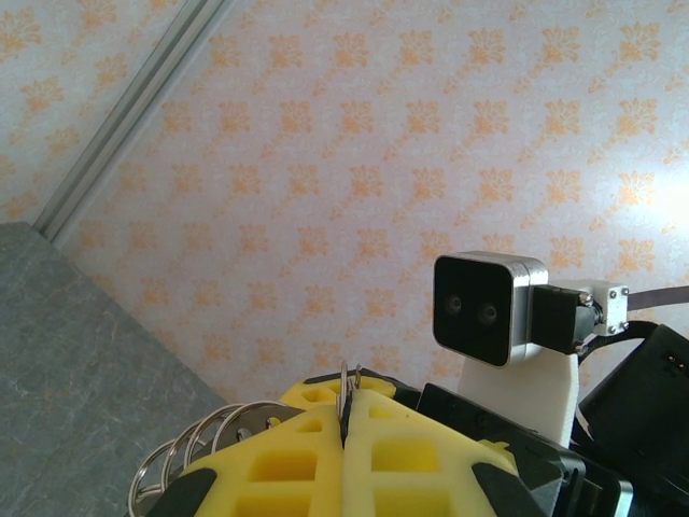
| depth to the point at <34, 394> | 46cm |
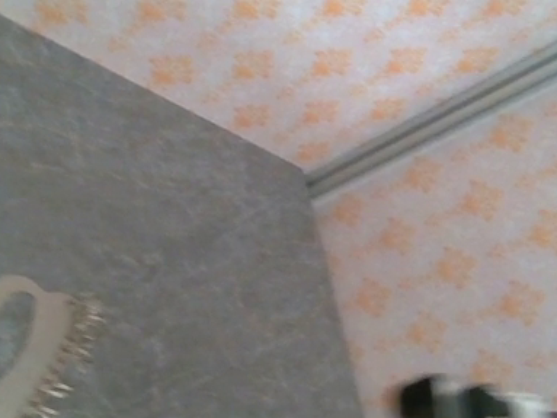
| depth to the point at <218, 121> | 74cm |
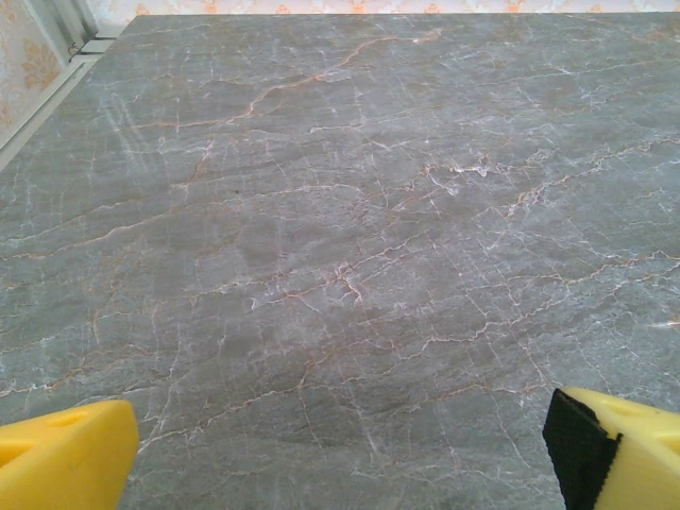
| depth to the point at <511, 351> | 17cm |
